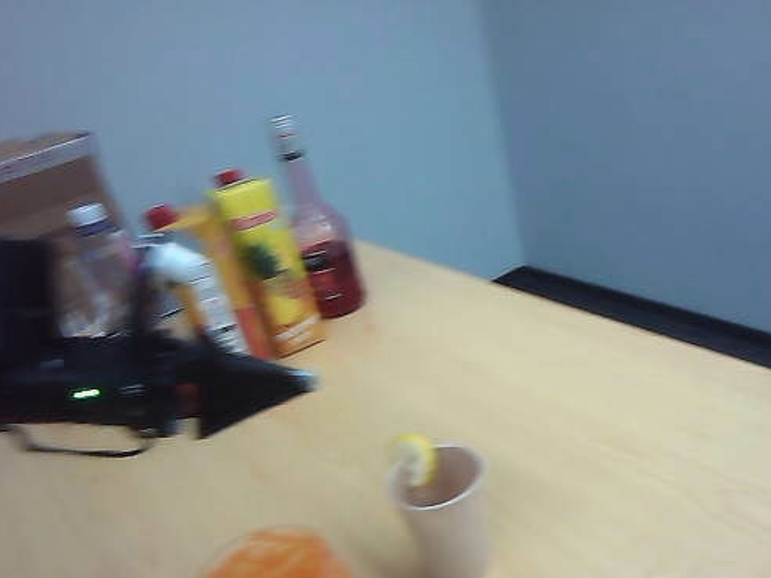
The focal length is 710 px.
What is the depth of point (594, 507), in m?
0.613
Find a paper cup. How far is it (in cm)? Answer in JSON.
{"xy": [443, 513], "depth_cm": 51.0}
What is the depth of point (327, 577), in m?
0.320
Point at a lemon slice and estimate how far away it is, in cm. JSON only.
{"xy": [411, 447], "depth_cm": 55.7}
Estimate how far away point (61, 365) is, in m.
0.438
